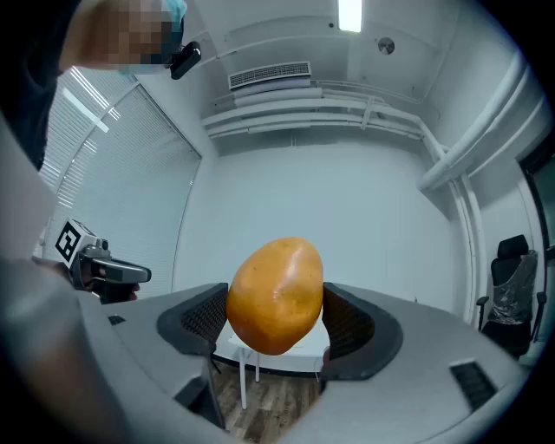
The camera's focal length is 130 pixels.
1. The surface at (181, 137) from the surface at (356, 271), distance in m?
2.29
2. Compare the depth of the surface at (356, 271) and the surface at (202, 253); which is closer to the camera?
surface at (356, 271)
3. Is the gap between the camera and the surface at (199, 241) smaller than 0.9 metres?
no
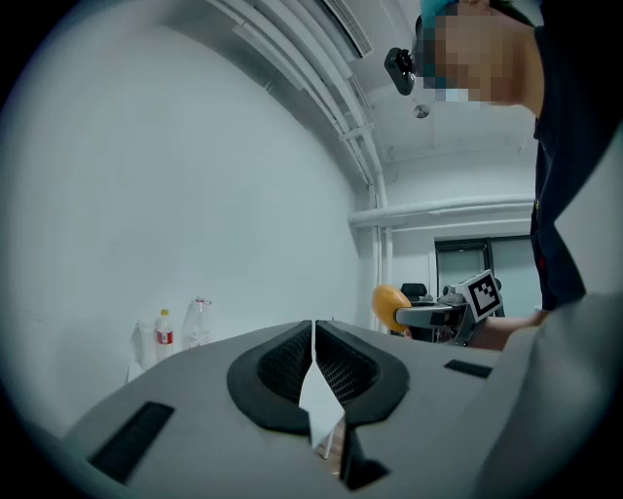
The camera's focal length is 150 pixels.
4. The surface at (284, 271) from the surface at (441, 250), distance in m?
2.40
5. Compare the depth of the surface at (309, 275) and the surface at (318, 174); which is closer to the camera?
surface at (309, 275)
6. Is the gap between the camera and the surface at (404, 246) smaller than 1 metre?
no
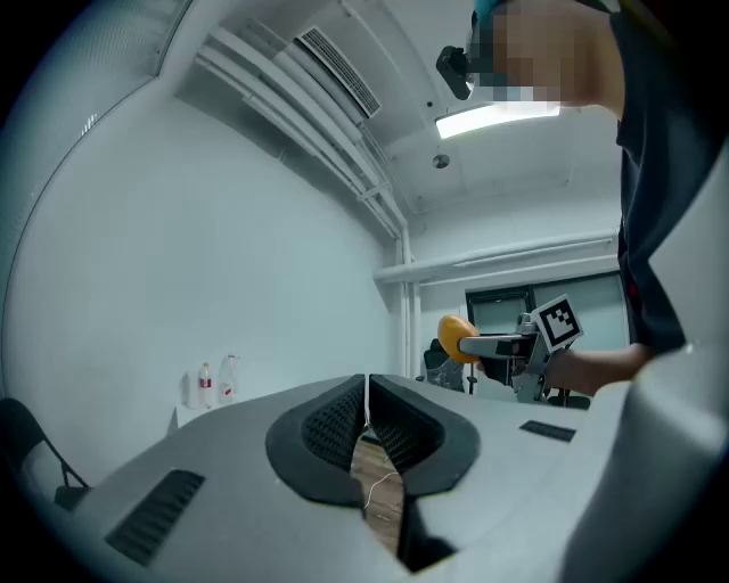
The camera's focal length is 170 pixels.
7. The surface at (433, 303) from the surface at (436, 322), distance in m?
0.28
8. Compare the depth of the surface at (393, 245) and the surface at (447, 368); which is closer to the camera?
surface at (447, 368)
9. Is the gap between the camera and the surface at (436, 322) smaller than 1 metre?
no
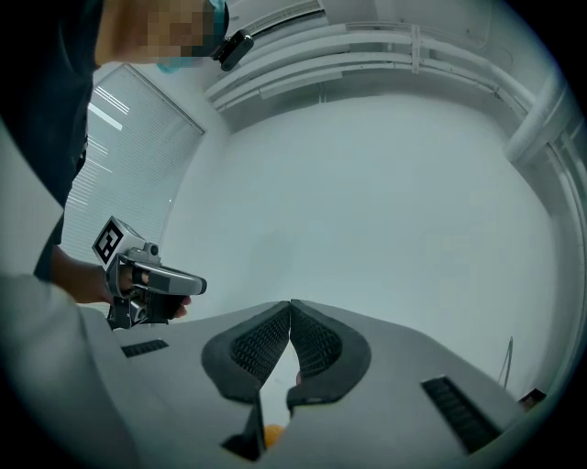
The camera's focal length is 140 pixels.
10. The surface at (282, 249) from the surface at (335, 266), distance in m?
0.30
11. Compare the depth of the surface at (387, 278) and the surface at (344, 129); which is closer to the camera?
surface at (387, 278)
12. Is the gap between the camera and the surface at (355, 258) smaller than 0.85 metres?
yes
